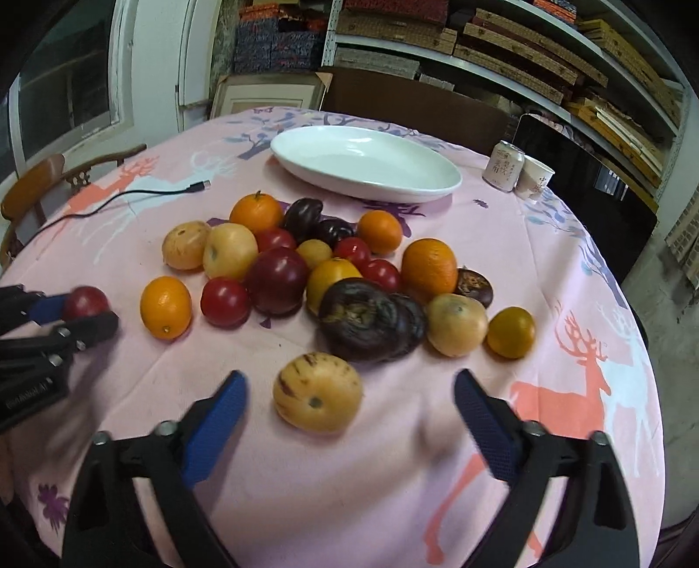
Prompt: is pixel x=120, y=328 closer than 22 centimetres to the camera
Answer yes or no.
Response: yes

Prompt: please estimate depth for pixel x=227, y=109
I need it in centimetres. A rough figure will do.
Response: roughly 106 centimetres

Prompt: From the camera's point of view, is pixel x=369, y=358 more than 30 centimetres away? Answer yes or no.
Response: no

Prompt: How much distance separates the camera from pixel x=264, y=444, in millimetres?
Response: roughly 115 millimetres

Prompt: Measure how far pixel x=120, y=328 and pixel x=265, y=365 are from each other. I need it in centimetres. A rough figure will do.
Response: roughly 11 centimetres

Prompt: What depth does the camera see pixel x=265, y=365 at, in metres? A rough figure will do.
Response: roughly 0.14 metres

